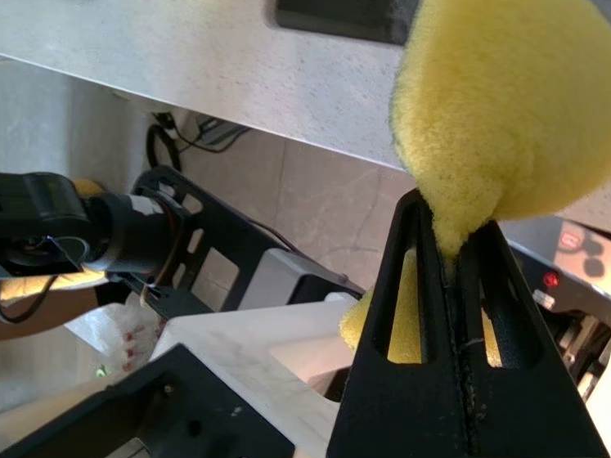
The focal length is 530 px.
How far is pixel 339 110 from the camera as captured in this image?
1.577 feet

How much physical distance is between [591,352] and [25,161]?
102.43 inches

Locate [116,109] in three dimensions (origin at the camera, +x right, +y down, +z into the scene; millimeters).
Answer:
(-724, -472, 2232)

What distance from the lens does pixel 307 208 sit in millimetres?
1666

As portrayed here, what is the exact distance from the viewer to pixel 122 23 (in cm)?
67.3

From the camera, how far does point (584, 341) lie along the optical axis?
3.345 feet

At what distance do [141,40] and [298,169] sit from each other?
3.393 ft

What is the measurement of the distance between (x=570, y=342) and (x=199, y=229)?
30.74 inches

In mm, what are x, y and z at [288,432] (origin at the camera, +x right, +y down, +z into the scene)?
(-7, 96, 256)

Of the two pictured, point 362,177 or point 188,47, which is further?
point 362,177

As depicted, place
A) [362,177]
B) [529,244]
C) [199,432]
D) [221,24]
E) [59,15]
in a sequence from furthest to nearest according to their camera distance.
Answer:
[362,177] > [529,244] > [59,15] > [221,24] > [199,432]

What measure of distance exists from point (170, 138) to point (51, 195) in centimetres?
153.5

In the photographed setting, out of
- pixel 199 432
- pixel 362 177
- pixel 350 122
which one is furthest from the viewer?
pixel 362 177

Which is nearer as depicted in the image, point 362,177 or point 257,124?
point 257,124

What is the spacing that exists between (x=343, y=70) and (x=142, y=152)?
5.920 ft

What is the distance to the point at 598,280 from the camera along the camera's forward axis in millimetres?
900

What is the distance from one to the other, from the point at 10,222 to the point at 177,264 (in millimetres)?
182

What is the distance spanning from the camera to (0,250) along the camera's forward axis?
0.524 metres

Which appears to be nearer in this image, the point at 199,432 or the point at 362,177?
the point at 199,432

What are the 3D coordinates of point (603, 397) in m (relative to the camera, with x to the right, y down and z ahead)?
(0.553, 0.315, 0.921)

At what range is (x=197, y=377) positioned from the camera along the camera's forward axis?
283 millimetres

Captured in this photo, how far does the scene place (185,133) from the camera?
77.68 inches

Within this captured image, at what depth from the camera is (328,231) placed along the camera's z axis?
1617 mm
